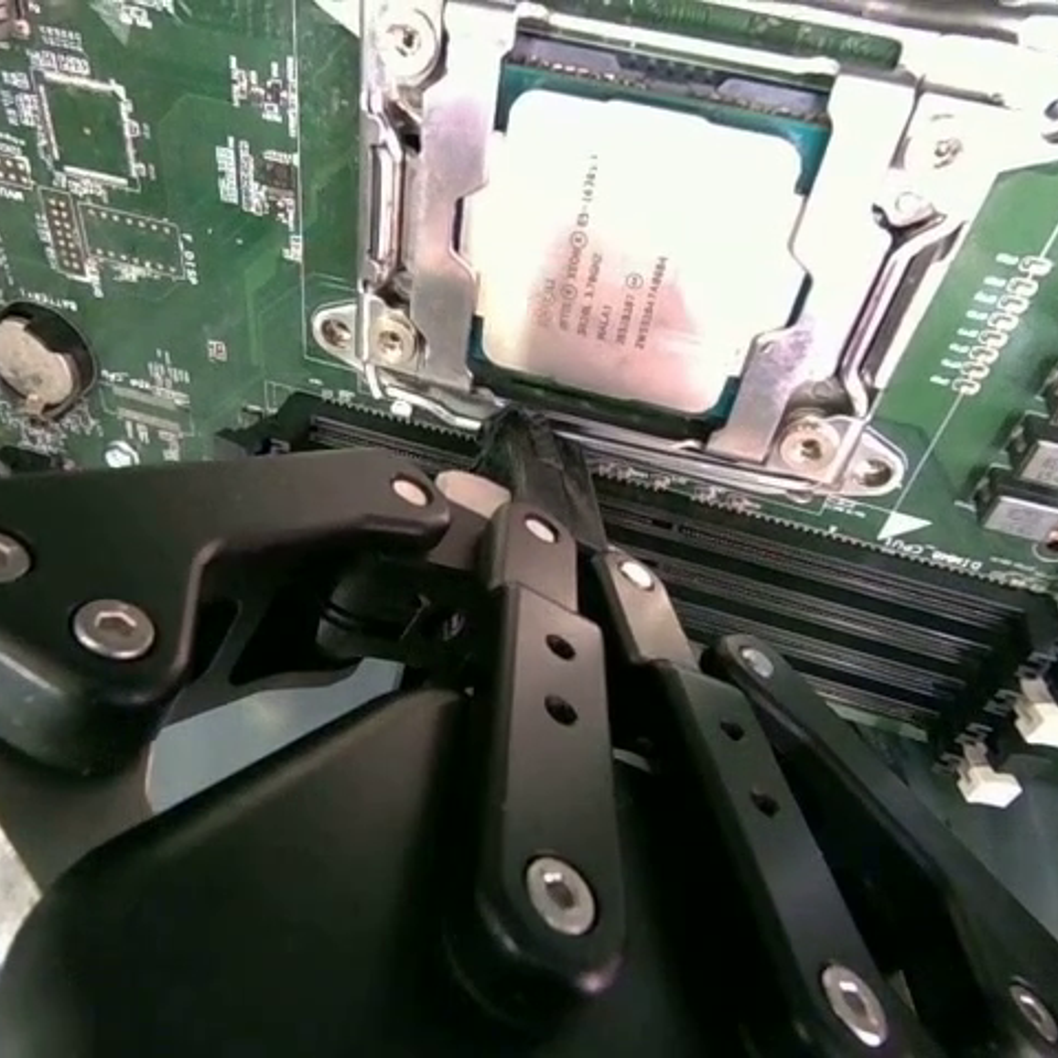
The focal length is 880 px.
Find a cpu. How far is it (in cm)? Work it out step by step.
Pixel: (640, 243)
Opposite edges: (474, 215), (798, 290)
Size in pixels = sqrt((798 - 474)^2 + (290 - 215)^2) = 333 px
Physical size: about 4.8 cm
Depth = focal length * physical size / size in pixels = 880 * 4.8 / 333 = 12.7 cm
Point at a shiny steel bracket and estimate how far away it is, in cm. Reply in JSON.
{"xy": [408, 201], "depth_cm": 13.1}
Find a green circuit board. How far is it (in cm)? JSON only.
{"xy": [146, 243], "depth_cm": 15.8}
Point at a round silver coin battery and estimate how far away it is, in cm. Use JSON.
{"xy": [38, 353], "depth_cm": 17.6}
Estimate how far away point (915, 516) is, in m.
0.148
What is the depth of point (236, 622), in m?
0.098
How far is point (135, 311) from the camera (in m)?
0.169
